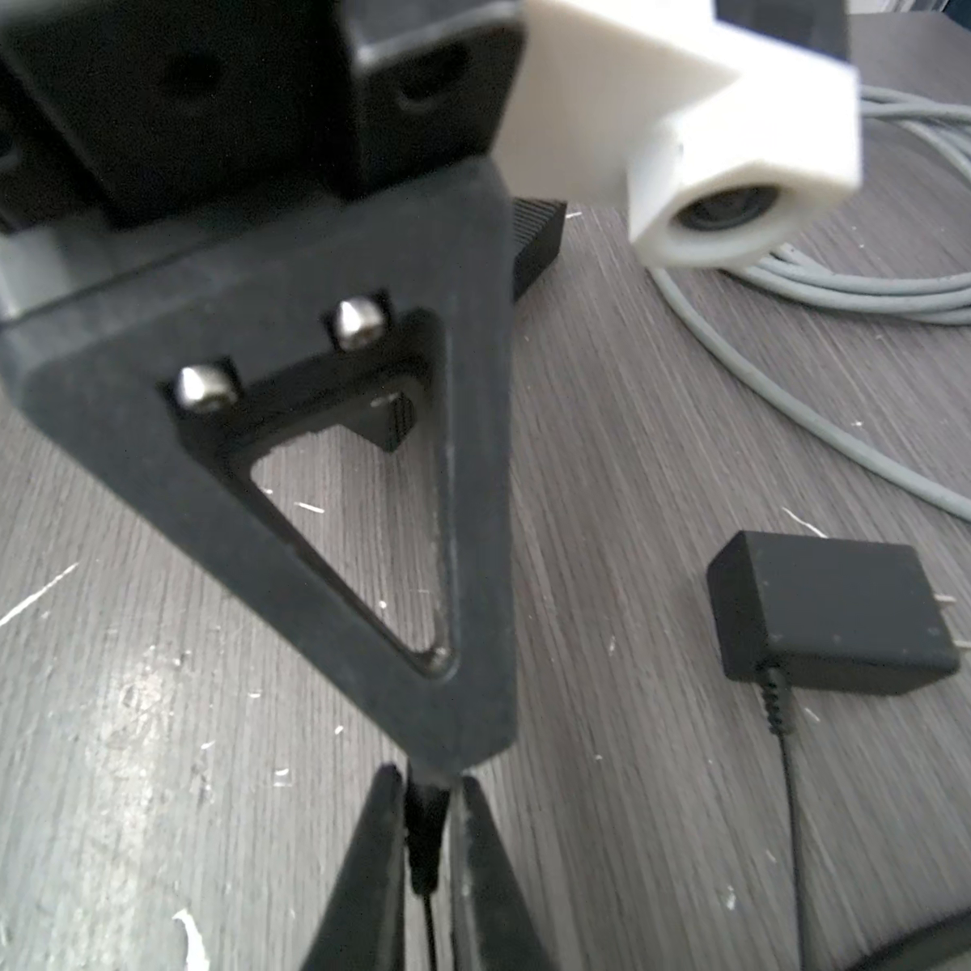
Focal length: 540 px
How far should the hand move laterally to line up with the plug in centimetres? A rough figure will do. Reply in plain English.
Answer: 10 cm to the right, roughly.
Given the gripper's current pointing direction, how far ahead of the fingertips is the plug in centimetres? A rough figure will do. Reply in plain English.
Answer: 5 cm ahead.
